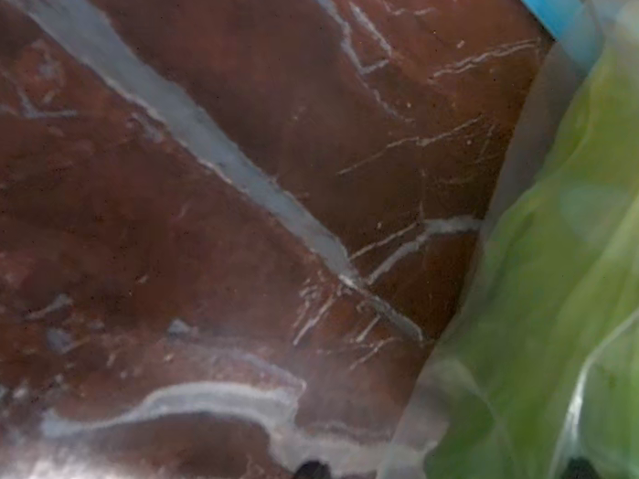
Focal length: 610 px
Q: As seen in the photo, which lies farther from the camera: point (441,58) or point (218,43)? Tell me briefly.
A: Given point (441,58) and point (218,43), the farther one from the lens is point (441,58).
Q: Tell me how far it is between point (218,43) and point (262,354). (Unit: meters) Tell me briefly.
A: The distance from point (218,43) to point (262,354) is 0.058 m.
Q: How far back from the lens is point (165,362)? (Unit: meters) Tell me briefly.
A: Measured from the camera, point (165,362) is 0.124 m away.
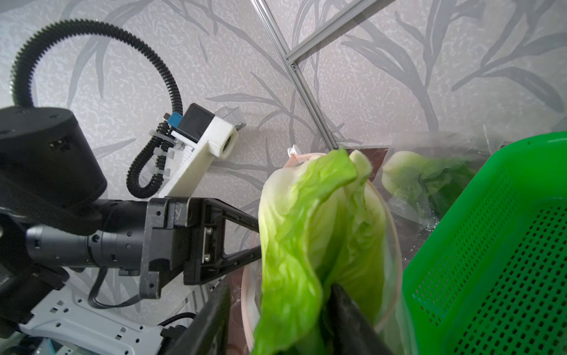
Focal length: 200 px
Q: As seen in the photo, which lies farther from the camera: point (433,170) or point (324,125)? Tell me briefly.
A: Given point (433,170) and point (324,125), the farther one from the lens is point (324,125).
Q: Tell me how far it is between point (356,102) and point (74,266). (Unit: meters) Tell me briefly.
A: The distance from point (356,102) to point (74,266) is 0.747 m.
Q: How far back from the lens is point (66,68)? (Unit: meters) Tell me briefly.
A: Measured from the camera, point (66,68) is 0.500 m away.
